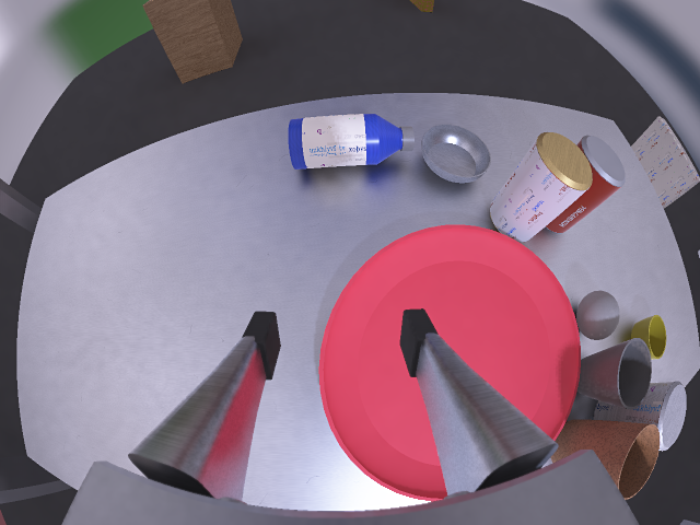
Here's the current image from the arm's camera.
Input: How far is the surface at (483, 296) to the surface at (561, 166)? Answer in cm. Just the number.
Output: 14.8
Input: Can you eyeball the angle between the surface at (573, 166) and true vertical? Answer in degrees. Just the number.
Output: 90
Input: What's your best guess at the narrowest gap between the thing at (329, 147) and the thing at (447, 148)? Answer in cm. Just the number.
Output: 1.1
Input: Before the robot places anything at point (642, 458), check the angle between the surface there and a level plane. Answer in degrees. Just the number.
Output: 90
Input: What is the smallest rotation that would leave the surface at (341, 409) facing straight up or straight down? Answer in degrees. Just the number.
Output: 30
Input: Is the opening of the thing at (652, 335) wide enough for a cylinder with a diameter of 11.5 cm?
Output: no
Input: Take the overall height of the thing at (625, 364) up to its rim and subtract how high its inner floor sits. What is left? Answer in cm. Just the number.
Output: 7.8
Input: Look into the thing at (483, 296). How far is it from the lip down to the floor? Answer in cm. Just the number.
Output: 1.8
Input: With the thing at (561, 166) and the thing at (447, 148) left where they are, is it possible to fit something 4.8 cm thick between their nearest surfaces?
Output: no
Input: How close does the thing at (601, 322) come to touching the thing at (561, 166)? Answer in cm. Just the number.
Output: 9.5
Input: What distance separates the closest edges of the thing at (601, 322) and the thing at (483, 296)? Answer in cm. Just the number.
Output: 0.8
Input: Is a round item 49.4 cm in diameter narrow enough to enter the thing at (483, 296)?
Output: no
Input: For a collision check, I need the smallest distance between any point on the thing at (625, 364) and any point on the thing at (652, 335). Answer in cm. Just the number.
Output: 7.7
